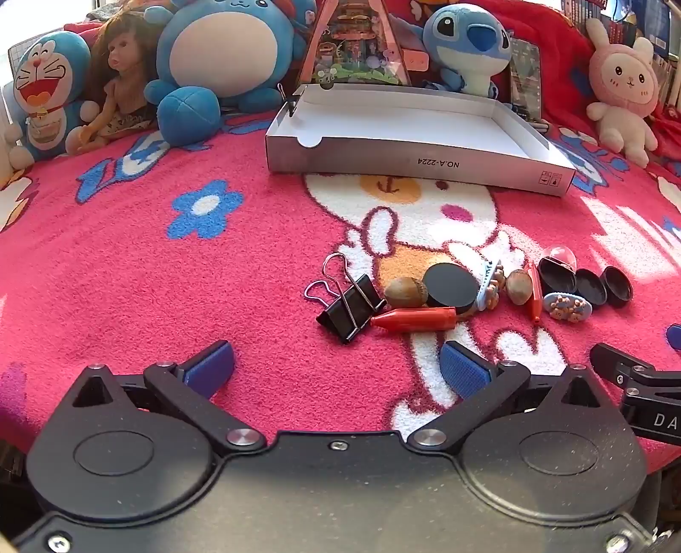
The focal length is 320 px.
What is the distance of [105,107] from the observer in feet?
1.217

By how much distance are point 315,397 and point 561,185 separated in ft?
0.987

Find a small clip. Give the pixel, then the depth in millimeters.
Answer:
(292, 105), 340 millimeters

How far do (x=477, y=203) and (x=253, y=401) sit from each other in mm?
226

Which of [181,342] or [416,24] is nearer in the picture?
[181,342]

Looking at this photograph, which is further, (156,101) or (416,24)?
(416,24)

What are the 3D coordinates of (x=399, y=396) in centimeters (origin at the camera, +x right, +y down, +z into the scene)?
(2.8, 5.9, 13.5)

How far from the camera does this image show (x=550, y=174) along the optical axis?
24.9 centimetres

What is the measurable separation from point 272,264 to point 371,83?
1.189ft

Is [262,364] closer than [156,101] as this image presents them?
Yes

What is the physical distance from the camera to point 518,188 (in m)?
0.266

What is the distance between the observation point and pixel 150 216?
0.230m

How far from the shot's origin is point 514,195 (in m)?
0.263

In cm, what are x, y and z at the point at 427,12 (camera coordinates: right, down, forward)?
(15.3, -44.0, 39.9)

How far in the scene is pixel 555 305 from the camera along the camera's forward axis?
16.5cm

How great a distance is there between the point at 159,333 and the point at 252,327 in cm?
5.5

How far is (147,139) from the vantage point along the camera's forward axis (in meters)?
0.353

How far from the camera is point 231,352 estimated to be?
139 millimetres
